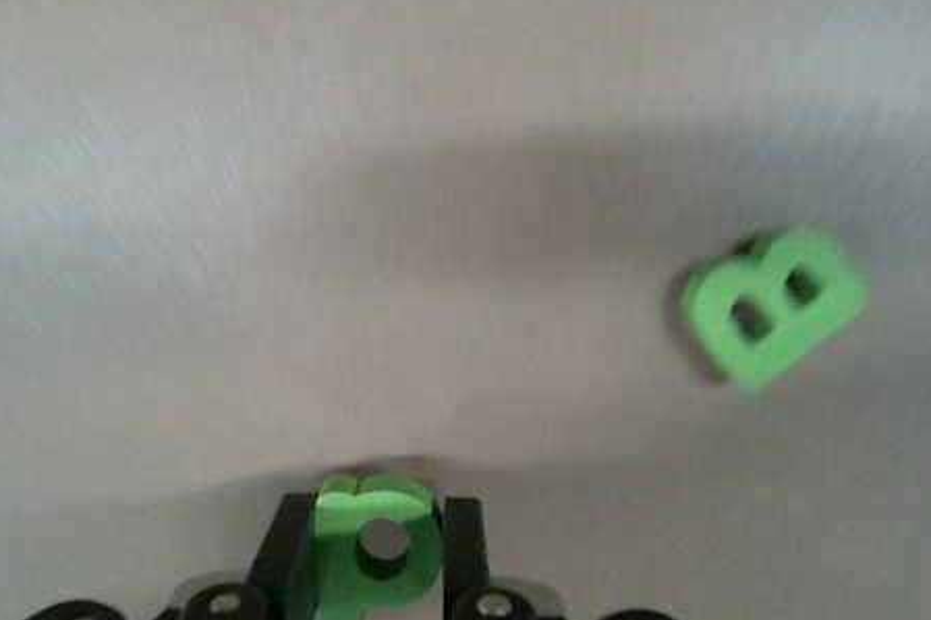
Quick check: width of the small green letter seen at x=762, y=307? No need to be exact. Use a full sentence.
The real width of the small green letter seen at x=762, y=307 is roughly 3 centimeters.
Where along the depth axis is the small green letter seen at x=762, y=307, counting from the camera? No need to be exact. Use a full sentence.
Looking through the camera, the small green letter seen at x=762, y=307 is about 16 centimeters away.
